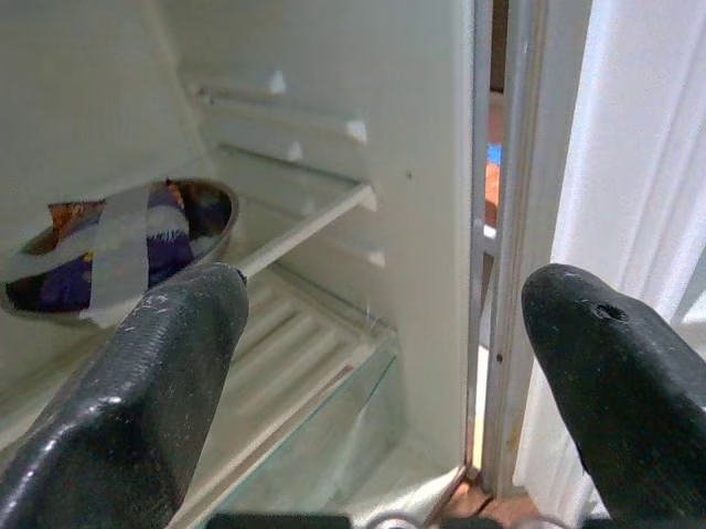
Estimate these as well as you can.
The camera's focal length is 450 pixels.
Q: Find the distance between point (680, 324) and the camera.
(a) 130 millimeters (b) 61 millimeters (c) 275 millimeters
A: (c) 275 millimeters
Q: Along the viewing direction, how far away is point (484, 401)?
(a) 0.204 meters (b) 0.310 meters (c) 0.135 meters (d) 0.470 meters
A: (d) 0.470 meters
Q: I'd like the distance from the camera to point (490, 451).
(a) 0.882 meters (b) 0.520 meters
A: (b) 0.520 meters
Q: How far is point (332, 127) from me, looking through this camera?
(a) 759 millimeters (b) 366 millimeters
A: (b) 366 millimeters
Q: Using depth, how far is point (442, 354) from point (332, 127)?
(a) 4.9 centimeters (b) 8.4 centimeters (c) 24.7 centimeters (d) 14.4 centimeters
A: (c) 24.7 centimeters
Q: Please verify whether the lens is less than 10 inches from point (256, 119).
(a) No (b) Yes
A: (a) No
